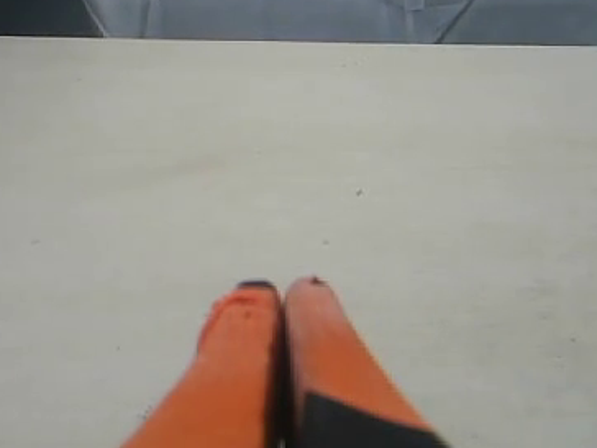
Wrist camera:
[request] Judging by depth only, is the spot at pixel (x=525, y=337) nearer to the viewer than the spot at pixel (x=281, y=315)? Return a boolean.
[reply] False
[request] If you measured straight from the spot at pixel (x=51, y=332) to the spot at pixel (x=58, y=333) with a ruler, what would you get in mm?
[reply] 4 mm or so.
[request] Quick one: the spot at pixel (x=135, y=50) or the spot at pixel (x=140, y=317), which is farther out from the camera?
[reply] The spot at pixel (x=135, y=50), by depth.
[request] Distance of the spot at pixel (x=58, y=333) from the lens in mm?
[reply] It's roughly 393 mm from the lens.
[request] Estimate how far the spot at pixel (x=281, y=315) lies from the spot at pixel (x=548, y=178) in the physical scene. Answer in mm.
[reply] Around 449 mm.
